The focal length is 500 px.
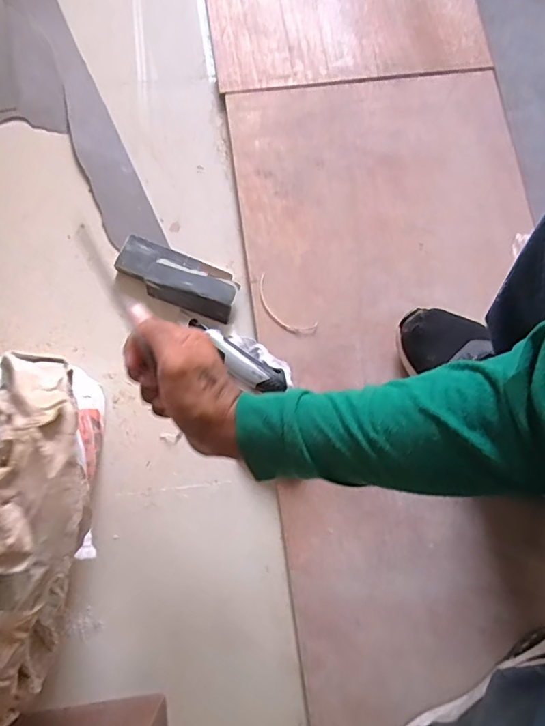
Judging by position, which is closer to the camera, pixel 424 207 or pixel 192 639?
pixel 192 639

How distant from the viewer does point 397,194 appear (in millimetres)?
713

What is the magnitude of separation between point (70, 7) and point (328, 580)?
0.914 meters

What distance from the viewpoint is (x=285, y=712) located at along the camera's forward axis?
562 mm

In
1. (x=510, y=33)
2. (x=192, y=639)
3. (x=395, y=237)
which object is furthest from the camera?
(x=510, y=33)

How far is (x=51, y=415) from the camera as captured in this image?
14.21 inches

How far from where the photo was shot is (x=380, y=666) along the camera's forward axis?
56.7cm

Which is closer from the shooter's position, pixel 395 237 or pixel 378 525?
pixel 378 525

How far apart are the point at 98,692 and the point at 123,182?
0.642 meters

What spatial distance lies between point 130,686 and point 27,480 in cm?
35.5

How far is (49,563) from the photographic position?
35.5 cm

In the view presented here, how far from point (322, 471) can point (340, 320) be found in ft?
1.005

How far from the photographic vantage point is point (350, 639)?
0.574m

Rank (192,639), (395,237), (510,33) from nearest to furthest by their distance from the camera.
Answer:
1. (192,639)
2. (395,237)
3. (510,33)

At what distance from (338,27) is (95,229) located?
484 mm

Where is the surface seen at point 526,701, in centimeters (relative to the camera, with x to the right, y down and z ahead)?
(21.2, 28.4, 42.1)

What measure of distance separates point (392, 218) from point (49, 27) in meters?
0.595

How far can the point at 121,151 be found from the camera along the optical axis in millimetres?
726

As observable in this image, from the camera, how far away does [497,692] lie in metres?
0.464

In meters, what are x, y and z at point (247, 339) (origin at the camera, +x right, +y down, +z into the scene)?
(-0.033, -0.031, 0.655)

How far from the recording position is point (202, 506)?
24.45 inches

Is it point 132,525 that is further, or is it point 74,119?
point 74,119

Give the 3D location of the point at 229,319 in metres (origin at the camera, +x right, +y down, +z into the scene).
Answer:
(-0.056, -0.057, 0.664)
